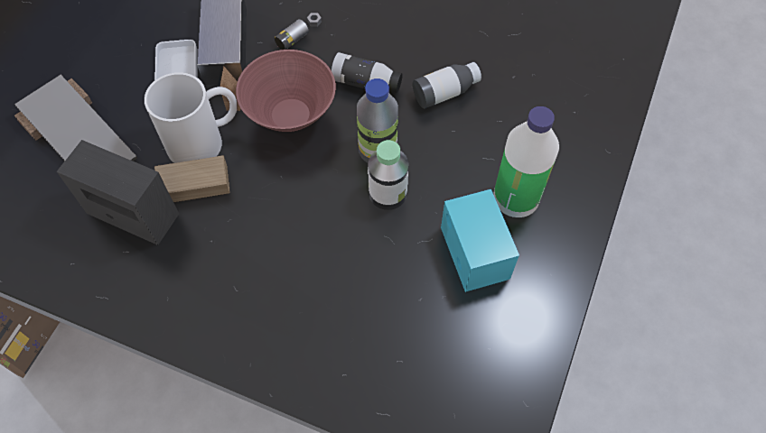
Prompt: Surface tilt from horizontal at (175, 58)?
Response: 0 degrees

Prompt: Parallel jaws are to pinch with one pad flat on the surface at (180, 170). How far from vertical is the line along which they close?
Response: 0 degrees

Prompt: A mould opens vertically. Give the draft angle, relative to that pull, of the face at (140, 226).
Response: 0 degrees

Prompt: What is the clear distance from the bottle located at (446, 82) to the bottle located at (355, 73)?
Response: 19 mm

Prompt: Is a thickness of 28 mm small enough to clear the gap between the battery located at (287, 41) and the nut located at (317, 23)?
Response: no

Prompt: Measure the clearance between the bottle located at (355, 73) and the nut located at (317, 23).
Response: 89 mm

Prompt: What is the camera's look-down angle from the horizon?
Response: 62 degrees

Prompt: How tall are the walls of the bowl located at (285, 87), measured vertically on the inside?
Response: 62 mm

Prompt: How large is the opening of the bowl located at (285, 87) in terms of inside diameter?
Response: 135 mm

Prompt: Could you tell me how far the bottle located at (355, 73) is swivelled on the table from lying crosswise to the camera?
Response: 18 degrees

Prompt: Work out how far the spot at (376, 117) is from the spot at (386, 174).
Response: 78 mm

